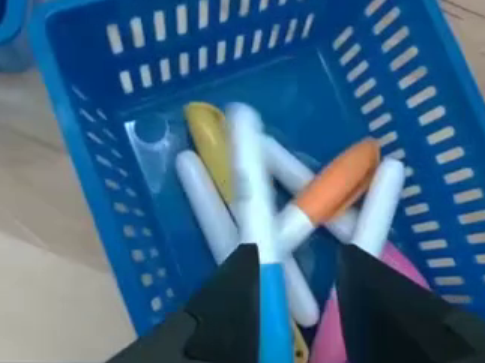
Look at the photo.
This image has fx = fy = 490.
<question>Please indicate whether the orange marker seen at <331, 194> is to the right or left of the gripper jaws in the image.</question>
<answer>Right.</answer>
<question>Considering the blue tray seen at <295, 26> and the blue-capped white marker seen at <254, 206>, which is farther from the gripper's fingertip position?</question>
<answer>The blue tray.</answer>
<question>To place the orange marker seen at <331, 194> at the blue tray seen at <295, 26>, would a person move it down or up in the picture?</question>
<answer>Up.</answer>
